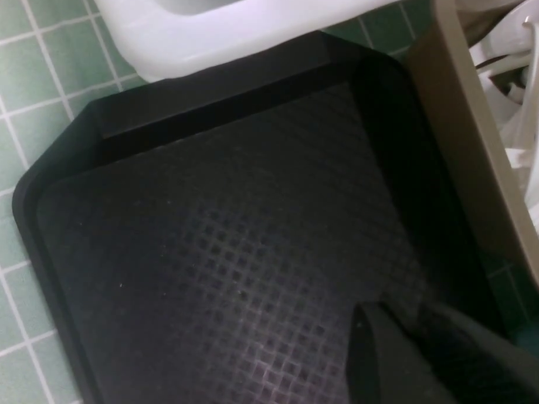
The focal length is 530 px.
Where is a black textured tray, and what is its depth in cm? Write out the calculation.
Pixel: (202, 245)
Opposite edges: (51, 316), (445, 167)
Span in pixels = sqrt((445 - 51)**2 + (316 - 167)**2) = 421 px
True span ~ 30.6 cm
Depth = focal length * true span / span in pixels = 530 * 30.6 / 421 = 38.5 cm
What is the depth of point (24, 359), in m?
0.344
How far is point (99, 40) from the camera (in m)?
0.375
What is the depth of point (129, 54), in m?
0.241
